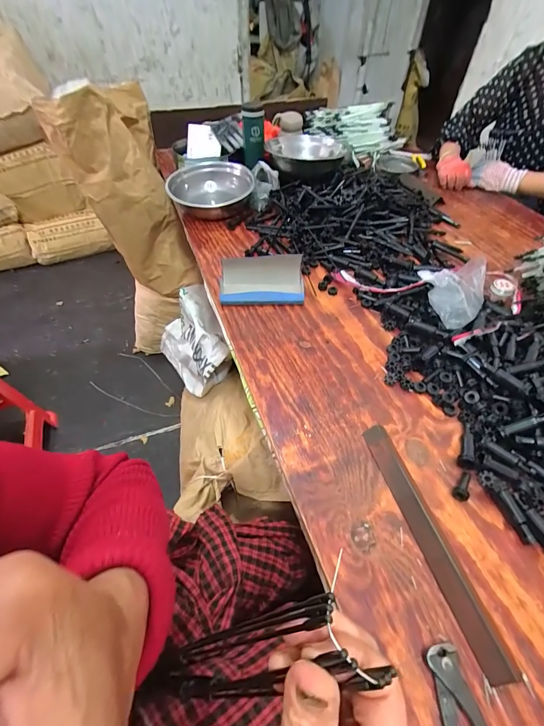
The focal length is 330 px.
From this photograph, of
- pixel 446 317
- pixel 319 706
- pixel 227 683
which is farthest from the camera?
pixel 446 317

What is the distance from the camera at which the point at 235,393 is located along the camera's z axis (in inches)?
37.93

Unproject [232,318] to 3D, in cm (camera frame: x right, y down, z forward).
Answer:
(-7.3, -8.2, 61.5)

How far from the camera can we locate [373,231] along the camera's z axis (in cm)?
78.6

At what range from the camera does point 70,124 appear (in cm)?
89.8

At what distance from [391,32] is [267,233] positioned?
7.349 ft

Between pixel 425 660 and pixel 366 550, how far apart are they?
100 mm

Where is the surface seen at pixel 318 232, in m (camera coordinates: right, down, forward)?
(0.106, -0.300, 0.765)

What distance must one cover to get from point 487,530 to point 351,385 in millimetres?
245

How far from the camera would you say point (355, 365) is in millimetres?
548

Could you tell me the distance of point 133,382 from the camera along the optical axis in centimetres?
152.3

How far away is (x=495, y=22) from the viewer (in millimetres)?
1469

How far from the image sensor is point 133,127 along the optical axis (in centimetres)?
117.7

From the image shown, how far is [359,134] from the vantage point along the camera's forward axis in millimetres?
1148

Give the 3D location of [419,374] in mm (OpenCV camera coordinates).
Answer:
(235, 18, 530)

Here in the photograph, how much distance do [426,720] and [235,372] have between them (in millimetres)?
893

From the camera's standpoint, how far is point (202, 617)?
459mm

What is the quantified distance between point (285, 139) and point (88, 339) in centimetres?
137.9

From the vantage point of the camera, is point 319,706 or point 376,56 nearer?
point 319,706

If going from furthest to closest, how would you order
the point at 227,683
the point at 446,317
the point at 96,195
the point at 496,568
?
the point at 96,195, the point at 446,317, the point at 227,683, the point at 496,568

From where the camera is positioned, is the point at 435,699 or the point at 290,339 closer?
the point at 435,699

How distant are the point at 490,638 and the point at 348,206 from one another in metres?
0.79

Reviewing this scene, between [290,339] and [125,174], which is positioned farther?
[125,174]
